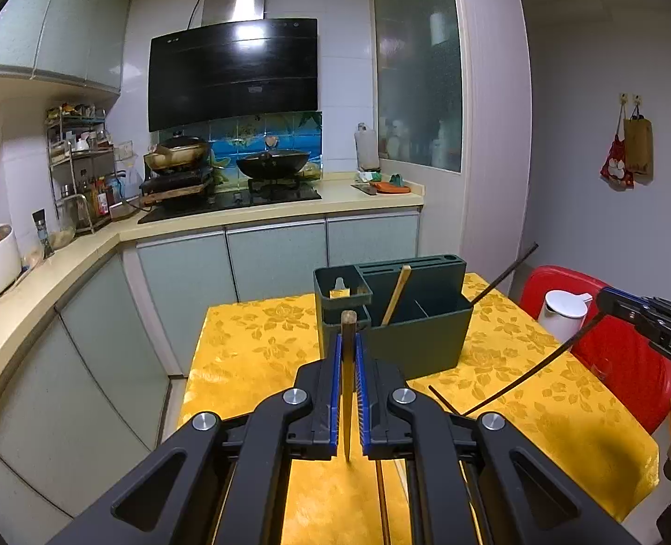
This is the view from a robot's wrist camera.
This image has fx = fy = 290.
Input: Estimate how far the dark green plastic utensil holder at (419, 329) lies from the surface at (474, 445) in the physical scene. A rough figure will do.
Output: Approximately 300 mm
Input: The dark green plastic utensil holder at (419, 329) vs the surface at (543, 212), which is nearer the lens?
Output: The dark green plastic utensil holder at (419, 329)
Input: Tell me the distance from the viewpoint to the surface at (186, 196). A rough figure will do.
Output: Approximately 1050 mm
